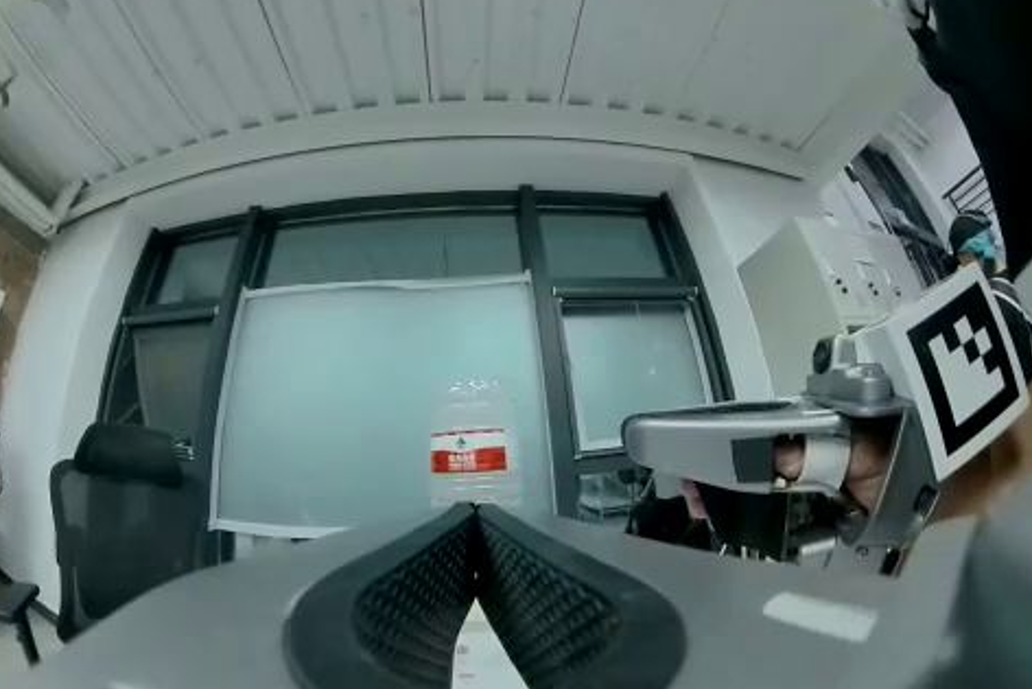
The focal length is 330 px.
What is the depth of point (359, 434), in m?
1.38
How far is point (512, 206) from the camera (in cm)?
180.5
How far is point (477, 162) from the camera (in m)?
1.60
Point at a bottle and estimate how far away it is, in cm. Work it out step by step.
Location: (473, 462)
Opposite edges: (431, 444), (517, 444)
Span in pixels = 517 - 431 = 86 px
Real span ≈ 20.3 cm
Depth = focal length × real span / span in pixels = 330 × 20.3 / 86 = 77.9 cm
